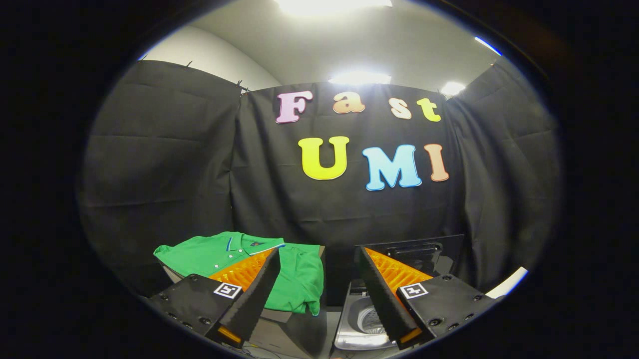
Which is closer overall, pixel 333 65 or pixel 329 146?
pixel 329 146

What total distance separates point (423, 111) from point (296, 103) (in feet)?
3.223

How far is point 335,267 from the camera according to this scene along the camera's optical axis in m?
0.904

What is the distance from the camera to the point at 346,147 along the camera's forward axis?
3.315ft

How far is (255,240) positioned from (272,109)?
1.042 metres

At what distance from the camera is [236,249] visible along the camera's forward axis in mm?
355

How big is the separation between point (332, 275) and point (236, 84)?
1807 mm

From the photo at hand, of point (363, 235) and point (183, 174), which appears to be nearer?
point (183, 174)

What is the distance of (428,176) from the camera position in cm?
90.8

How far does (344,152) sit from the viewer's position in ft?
3.289

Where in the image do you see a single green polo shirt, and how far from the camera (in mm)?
(294, 279), 252 mm

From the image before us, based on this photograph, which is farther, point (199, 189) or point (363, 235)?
point (363, 235)

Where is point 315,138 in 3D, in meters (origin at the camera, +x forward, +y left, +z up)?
(1.026, 0.053, 0.360)

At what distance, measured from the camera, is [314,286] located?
24.2 centimetres

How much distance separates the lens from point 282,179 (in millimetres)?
963

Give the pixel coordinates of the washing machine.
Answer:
(367, 319)

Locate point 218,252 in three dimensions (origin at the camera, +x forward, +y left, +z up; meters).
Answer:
(0.320, 0.266, -0.191)

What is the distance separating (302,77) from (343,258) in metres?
2.964

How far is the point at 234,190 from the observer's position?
0.907m
